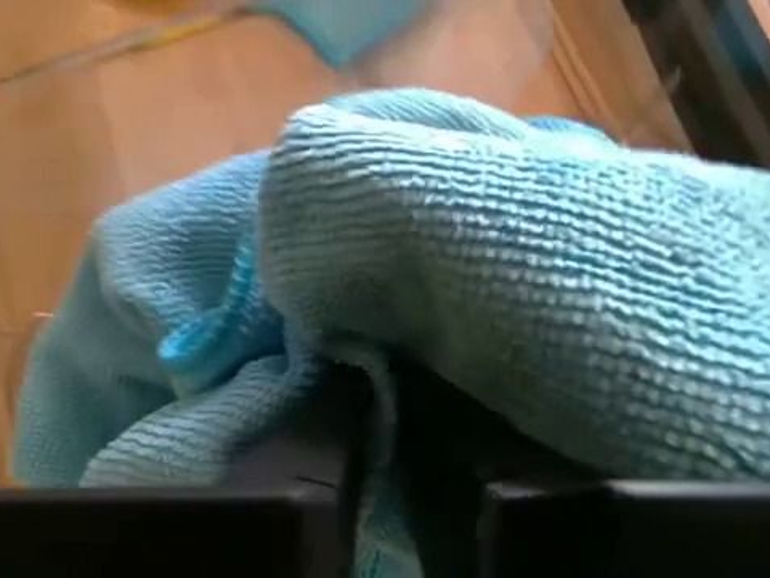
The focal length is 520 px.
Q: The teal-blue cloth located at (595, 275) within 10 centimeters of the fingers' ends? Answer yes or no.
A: yes
